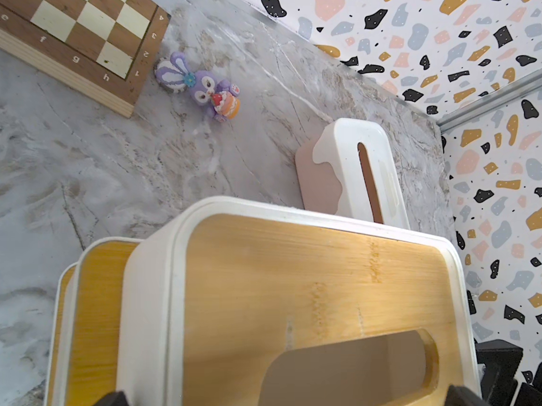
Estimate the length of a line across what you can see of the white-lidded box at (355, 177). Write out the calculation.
Real size ≈ 14.4 cm
Edge pixels: (301, 190), (395, 168)
Apparent size = √((395 - 301)² + (190 - 168)²) = 97 px
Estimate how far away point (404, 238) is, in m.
0.151
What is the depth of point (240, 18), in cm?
46.1
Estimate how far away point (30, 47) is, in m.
0.266
